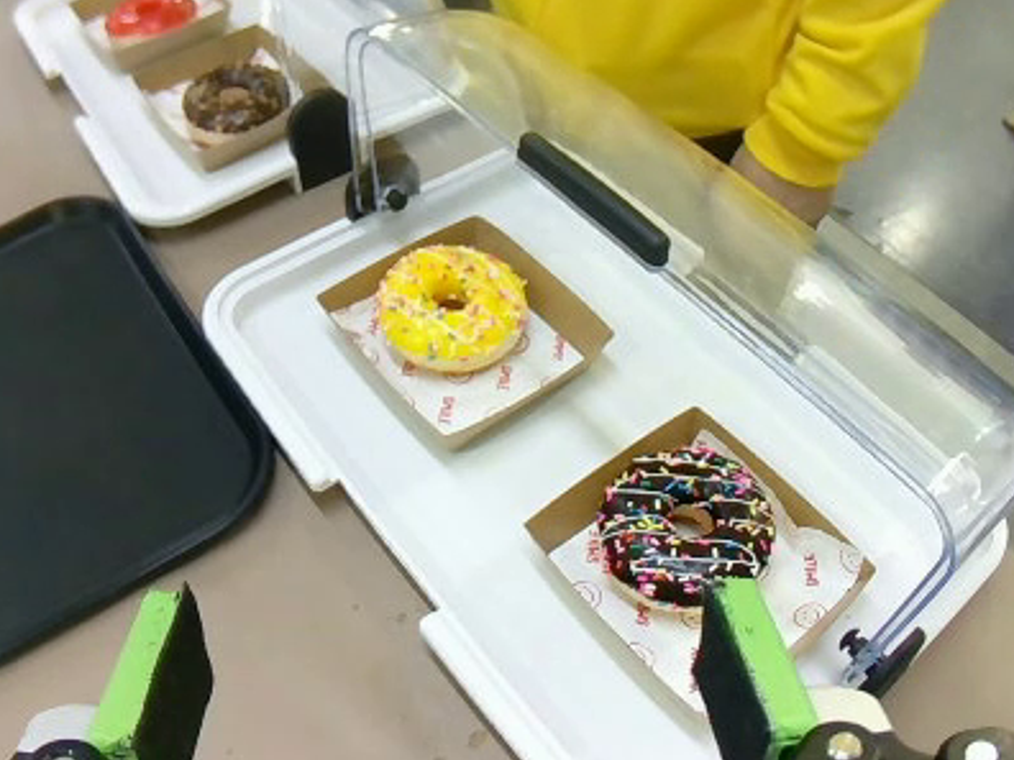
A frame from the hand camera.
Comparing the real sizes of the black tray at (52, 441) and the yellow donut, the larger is the black tray.
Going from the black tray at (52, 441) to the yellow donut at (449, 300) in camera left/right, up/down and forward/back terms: 0.264m to the right, 0.093m up and 0.031m forward.
